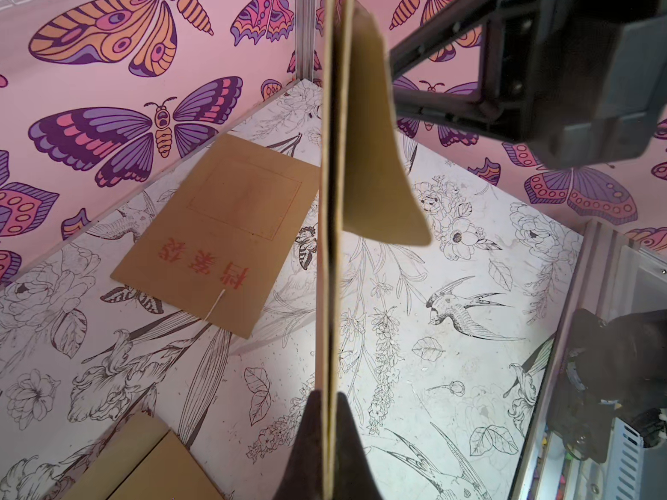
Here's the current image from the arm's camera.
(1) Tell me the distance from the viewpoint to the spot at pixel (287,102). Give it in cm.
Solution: 68.1 cm
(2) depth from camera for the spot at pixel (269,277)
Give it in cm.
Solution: 46.8 cm
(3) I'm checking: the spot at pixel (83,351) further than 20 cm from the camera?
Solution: yes
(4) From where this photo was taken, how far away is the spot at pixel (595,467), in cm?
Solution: 38.4 cm
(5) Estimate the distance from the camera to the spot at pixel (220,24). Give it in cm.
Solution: 51.7 cm
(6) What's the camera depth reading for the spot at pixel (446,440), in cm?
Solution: 38.5 cm
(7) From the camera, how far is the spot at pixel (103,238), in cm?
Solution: 46.7 cm
